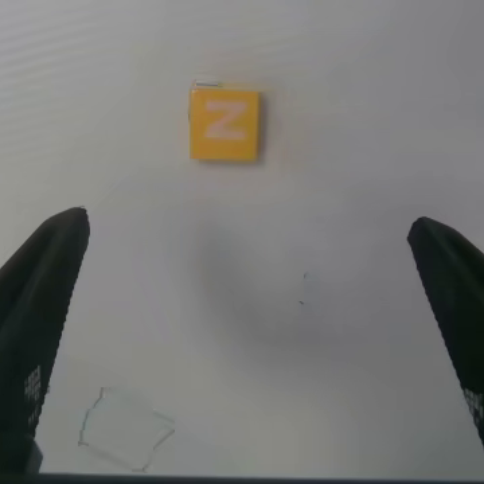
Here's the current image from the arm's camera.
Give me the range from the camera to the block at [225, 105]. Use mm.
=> 183 millimeters
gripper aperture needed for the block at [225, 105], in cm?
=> 2.9 centimeters
